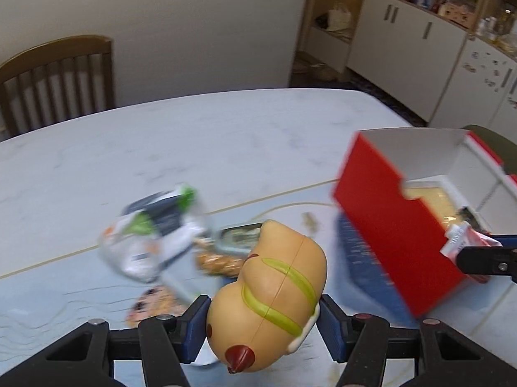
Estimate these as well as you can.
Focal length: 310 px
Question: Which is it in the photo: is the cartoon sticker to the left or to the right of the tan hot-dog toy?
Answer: Left.

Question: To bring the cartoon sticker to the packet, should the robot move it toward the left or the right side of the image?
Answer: Right.

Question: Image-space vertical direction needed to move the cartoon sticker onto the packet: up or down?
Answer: Up.

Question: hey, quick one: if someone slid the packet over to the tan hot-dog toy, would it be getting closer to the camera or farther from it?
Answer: Closer.

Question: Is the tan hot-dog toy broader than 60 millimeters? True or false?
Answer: False.

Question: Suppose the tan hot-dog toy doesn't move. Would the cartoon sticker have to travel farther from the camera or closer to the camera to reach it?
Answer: Closer.

